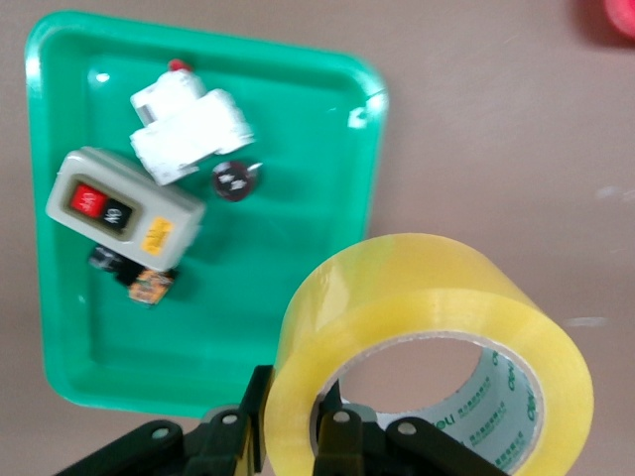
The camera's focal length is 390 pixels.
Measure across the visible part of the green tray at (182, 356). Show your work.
True span: about 33.0 cm
Opposite edges: (154, 411), (213, 34)
Apparent span = sqrt((213 - 154)^2 + (411 - 34)^2) = 382 px
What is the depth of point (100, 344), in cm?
37.0
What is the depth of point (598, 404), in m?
0.40
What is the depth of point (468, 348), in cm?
38.1
